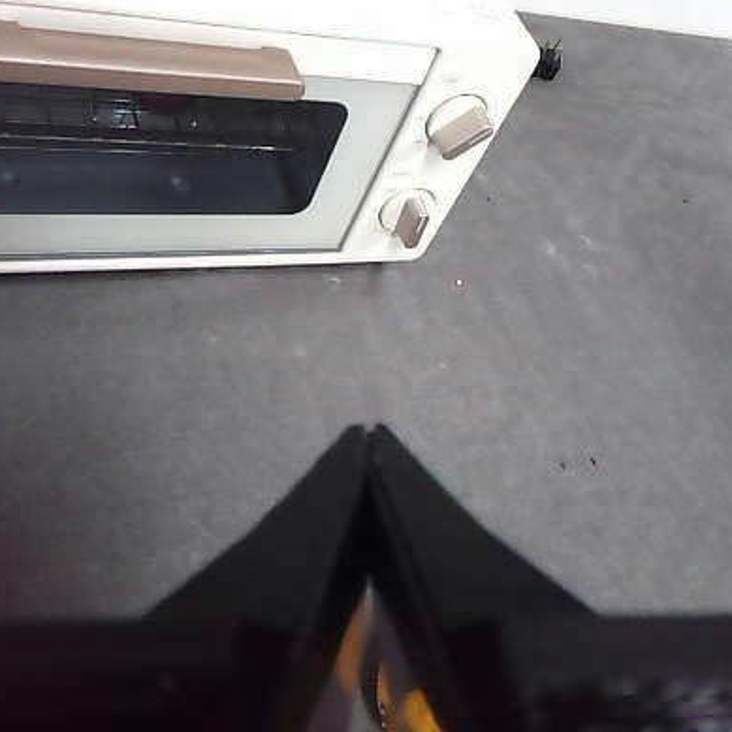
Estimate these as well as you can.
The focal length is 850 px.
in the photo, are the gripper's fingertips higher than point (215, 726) Yes.
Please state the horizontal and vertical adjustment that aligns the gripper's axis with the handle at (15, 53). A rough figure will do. Left by 14 cm and up by 4 cm.
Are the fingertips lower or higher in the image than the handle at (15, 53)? Lower.
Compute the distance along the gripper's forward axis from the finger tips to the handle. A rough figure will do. Around 24 cm.
